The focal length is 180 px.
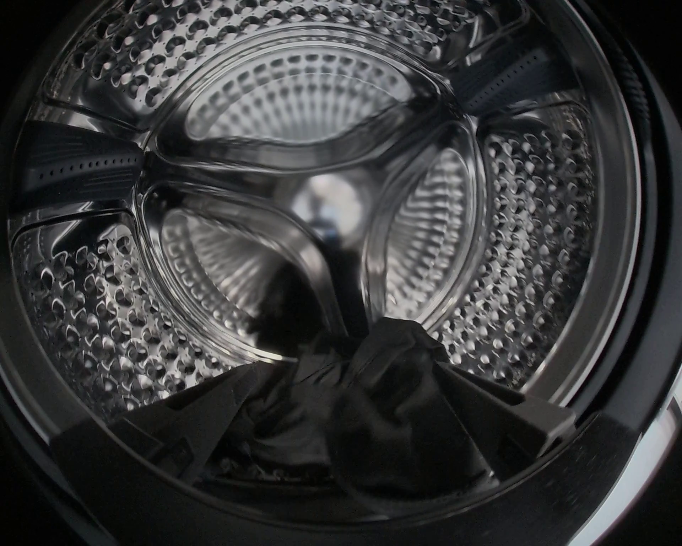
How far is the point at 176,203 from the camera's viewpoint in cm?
16.7

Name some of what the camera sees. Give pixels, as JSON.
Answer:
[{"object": "drum", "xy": [312, 108]}, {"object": "dark garment", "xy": [399, 406]}]

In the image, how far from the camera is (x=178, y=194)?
16.3cm
